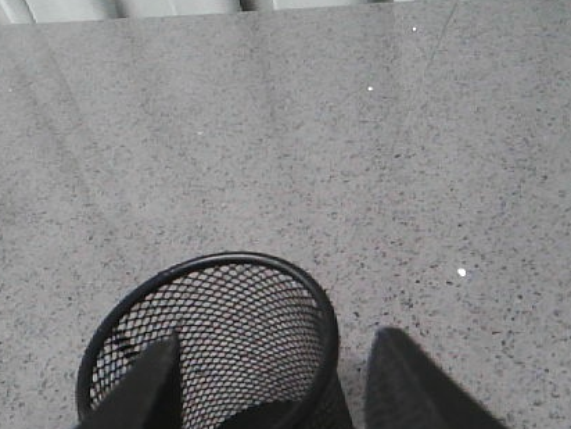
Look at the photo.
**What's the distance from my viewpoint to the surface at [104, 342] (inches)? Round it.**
10

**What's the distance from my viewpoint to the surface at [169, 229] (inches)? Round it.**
17

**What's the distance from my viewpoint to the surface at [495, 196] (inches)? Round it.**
15

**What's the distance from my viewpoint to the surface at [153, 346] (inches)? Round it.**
4

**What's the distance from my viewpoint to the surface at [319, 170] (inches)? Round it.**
17

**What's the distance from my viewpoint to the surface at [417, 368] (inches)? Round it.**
4

